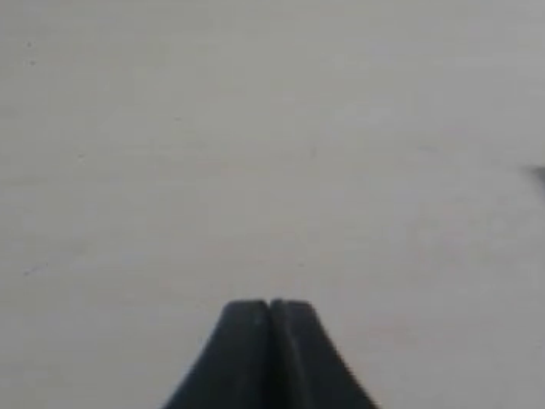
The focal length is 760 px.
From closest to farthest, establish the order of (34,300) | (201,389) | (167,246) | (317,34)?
(201,389), (34,300), (167,246), (317,34)

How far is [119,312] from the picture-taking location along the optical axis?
1.151ft

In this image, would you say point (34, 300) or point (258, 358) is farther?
point (34, 300)

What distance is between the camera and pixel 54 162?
432mm

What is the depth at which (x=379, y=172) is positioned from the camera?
0.45 metres

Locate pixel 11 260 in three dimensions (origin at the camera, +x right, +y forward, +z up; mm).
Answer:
(-126, 371, -27)

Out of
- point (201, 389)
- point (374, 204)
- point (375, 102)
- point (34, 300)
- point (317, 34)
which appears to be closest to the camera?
point (201, 389)

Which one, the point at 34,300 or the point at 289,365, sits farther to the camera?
the point at 34,300

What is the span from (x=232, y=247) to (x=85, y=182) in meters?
0.10

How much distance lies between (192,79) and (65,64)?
0.09 m

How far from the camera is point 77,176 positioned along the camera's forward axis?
42.6 centimetres

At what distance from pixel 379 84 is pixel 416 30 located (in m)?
0.10

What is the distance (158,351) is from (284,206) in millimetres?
119

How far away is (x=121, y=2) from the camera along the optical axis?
0.60 metres

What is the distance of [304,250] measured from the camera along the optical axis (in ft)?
1.29

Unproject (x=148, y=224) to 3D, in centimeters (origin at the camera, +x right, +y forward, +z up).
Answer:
(-6.5, 39.8, -1.0)

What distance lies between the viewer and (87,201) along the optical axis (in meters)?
0.41

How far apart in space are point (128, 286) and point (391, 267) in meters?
0.13

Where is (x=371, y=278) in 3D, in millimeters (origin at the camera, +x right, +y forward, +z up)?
(49, 380, -37)

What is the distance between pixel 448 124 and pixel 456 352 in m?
0.19

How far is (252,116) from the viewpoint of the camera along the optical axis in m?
0.49

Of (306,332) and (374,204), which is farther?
(374,204)

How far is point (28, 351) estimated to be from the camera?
33.1cm
